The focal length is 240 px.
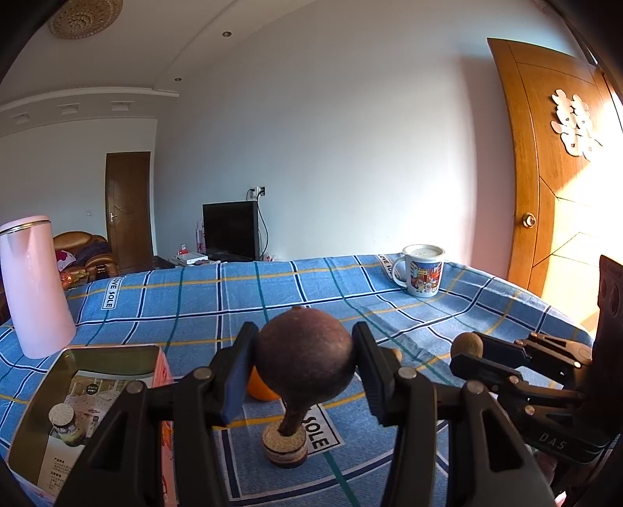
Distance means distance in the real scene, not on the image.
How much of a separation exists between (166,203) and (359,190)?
3.12 metres

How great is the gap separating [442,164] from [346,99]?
27.81 inches

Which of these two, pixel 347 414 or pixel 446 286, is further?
pixel 446 286

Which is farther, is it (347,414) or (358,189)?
(358,189)

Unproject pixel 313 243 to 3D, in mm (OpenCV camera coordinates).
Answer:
(55, -154, 1573)

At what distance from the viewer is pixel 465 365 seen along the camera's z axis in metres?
0.12

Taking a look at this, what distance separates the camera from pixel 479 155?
2.705ft

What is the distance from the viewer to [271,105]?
60.75 inches

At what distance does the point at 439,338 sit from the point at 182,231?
321.4 centimetres

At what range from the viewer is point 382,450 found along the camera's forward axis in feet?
0.48

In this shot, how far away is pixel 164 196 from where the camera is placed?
3166 millimetres

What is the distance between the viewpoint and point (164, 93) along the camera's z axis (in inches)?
93.60

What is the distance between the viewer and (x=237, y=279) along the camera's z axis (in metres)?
0.45

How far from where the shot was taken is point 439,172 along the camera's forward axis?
988 millimetres

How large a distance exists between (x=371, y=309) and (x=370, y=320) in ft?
0.13

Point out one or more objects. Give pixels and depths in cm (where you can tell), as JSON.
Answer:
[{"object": "open pink box", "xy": [42, 406]}, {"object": "blue checked worktop", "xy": [194, 296], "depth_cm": 40.0}, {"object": "dark purple round fruit", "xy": [305, 357], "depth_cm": 8.8}]

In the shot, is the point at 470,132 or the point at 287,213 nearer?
the point at 470,132

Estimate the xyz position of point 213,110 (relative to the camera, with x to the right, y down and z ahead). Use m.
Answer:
(-0.988, -1.683, 2.027)
